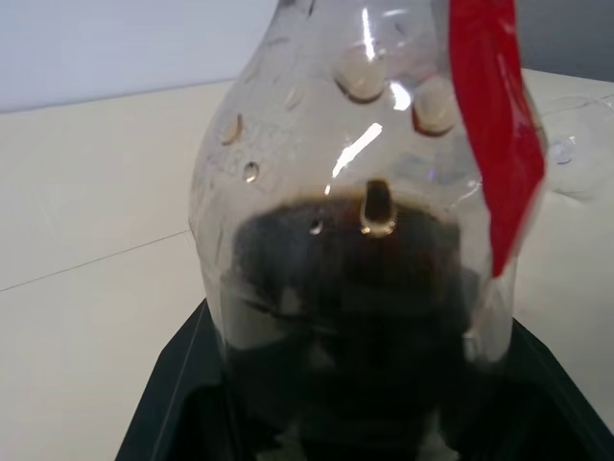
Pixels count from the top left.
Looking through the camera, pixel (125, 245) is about 22.4 centimetres away.
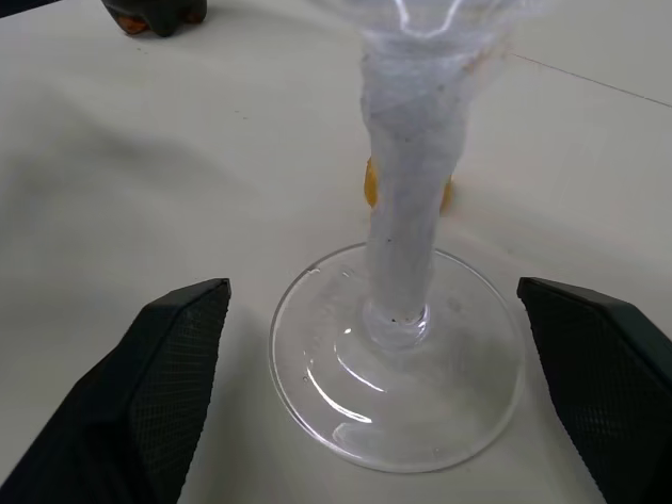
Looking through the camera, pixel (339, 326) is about 11.8 centimetres away.
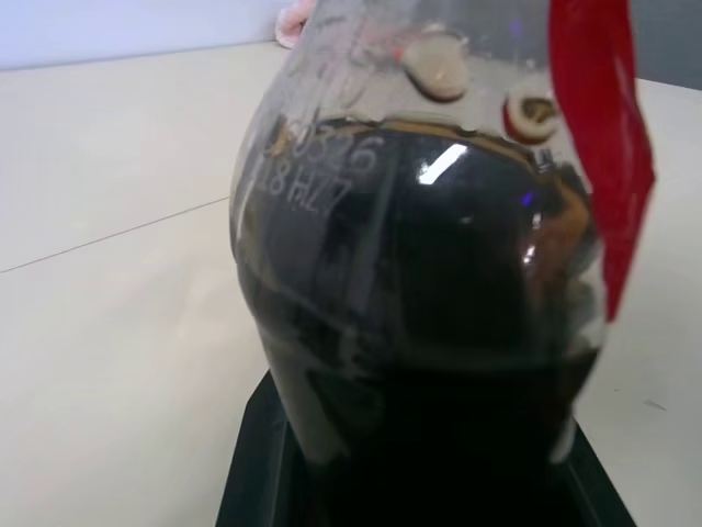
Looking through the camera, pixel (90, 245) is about 21.9 centimetres away.
